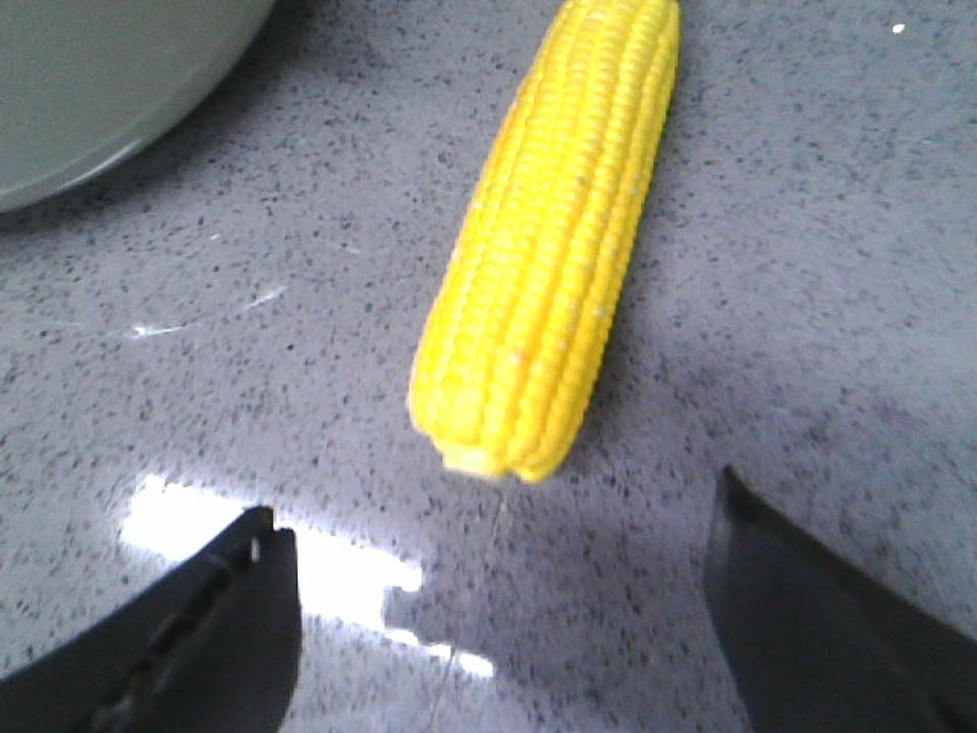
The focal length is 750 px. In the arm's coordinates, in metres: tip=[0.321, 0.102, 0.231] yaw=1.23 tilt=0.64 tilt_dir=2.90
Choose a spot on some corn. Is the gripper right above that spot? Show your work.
Corn: at (550, 246)
Spot straight below the gripper: (531, 560)
Offset right in the image ≈ 0.010 m
Offset up in the image ≈ 0.080 m
Image right, in the arm's axes = (cos(yaw), sin(yaw)) = (cos(1.23), sin(1.23)) = (0.334, 0.942)
Image up, in the arm's axes = (-sin(yaw), cos(yaw)) = (-0.942, 0.334)
Move = offset right * image right + offset up * image up = 0.010 * (0.334, 0.942) + 0.080 * (-0.942, 0.334) = (-0.072, 0.036) m
Goal = tip + move = (0.321, 0.102) + (-0.072, 0.036) = (0.249, 0.138) m
Distance to move = sqrt((-0.072)^2 + 0.036^2) = 0.080 m
Lined up (within 0.02 m)? 0.080 >= 0.02, so no
